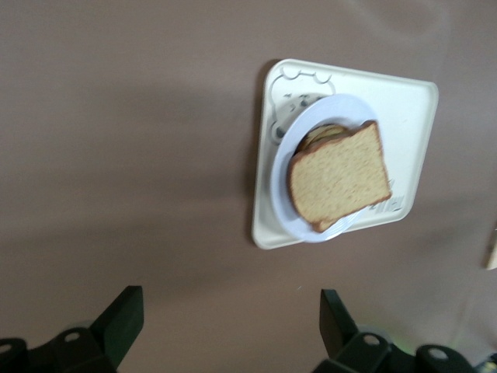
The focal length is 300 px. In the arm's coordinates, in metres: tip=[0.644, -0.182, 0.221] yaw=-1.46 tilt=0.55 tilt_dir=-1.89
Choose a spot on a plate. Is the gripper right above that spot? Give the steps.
Plate: pixel (280, 196)
Where the gripper would land: (148, 194)
Offset right in the picture: about 0.165 m
Offset up in the picture: about -0.023 m
Picture right, in the arm's axes = (cos(yaw), sin(yaw)) = (cos(-1.46), sin(-1.46)) = (0.111, -0.994)
Picture up, in the arm's axes = (-sin(yaw), cos(yaw)) = (0.994, 0.111)
Move = offset right * picture right + offset up * picture up = 0.165 * (0.111, -0.994) + (-0.023) * (0.994, 0.111) = (-0.005, -0.167) m
Target = tip + move = (0.644, -0.182) + (-0.005, -0.167) = (0.639, -0.349) m
Length of the move = sqrt((-0.005)^2 + (-0.167)^2) = 0.167 m
Lined up (within 0.02 m)? 0.167 >= 0.02, so no
